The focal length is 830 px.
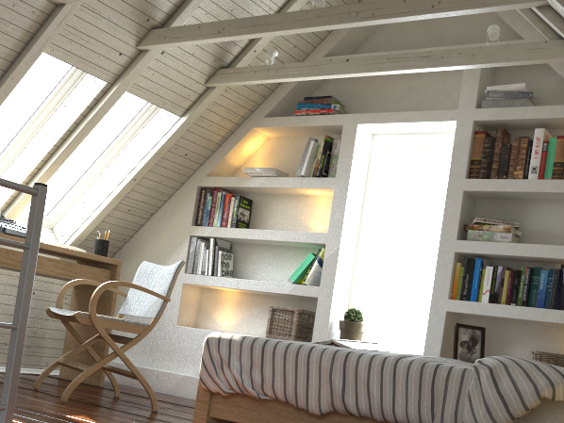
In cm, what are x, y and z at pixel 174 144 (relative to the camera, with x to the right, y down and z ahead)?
(-68, -41, 526)

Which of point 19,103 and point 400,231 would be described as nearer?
point 19,103

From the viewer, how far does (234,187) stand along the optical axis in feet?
17.8

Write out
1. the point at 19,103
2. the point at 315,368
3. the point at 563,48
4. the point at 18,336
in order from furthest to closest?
the point at 19,103 > the point at 563,48 > the point at 315,368 > the point at 18,336

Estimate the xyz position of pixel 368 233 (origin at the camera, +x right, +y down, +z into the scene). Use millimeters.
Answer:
(518, 136, 5074)

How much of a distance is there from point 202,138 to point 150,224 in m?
0.77

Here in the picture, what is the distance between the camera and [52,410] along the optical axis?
138 inches

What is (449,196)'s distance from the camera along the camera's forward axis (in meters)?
4.60

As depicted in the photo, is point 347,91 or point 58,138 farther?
point 347,91

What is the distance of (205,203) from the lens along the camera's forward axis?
18.1 ft

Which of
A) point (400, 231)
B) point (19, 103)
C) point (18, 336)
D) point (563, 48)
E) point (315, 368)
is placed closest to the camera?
point (18, 336)

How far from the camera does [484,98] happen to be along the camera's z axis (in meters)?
4.74

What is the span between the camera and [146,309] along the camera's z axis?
4.31 m

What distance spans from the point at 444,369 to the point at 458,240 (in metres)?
2.11

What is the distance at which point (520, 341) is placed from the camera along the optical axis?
4.43 meters

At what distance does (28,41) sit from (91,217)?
4.96 ft

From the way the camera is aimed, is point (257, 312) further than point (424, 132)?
Yes

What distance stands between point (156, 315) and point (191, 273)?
1305 millimetres

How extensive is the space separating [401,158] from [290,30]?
1.51 m

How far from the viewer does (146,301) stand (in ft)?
14.4

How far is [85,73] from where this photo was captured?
184 inches

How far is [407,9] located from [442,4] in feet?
0.50

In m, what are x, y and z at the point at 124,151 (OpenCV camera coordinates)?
(-1.00, -0.38, 5.30)
